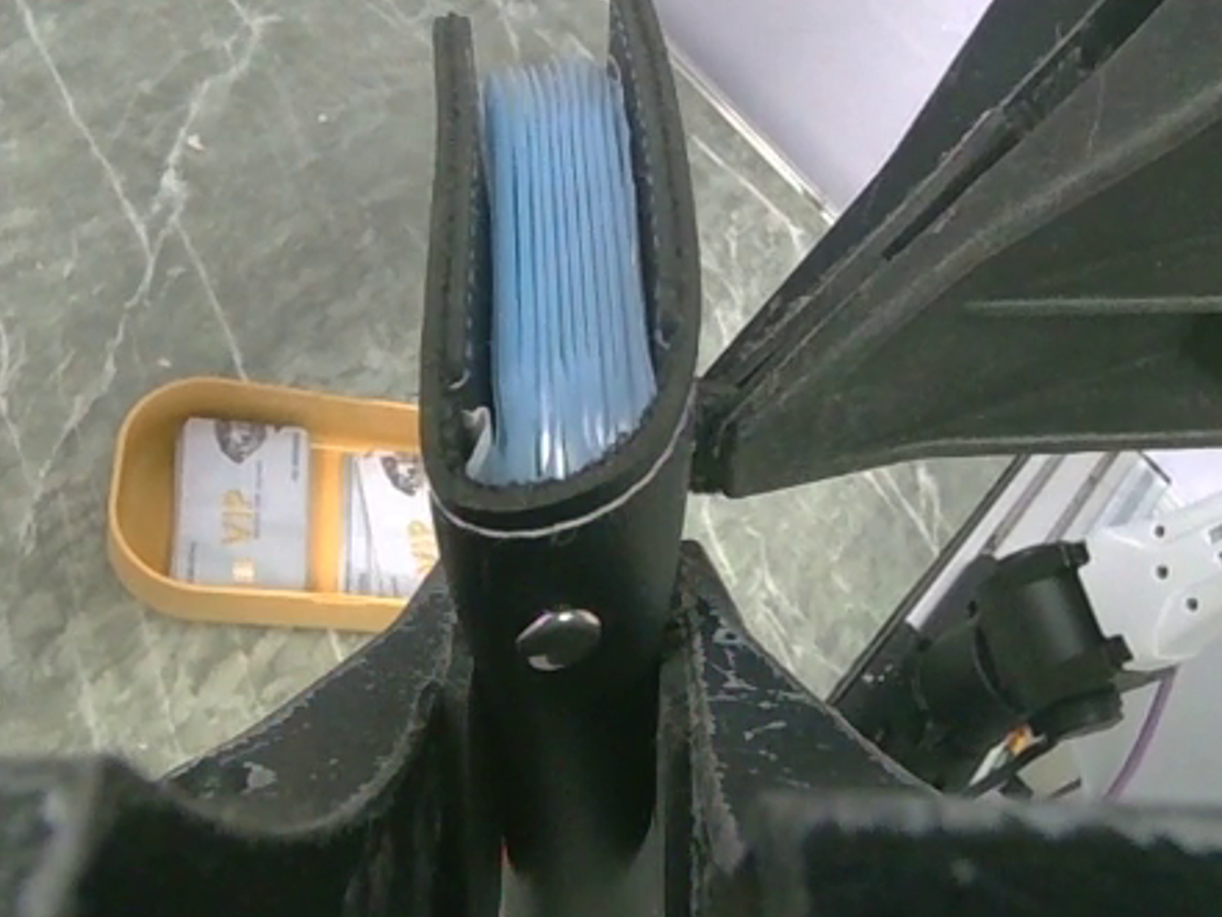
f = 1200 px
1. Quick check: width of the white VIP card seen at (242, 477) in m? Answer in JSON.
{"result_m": 0.056}
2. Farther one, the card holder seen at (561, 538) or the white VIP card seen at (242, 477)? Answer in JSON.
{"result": "white VIP card"}
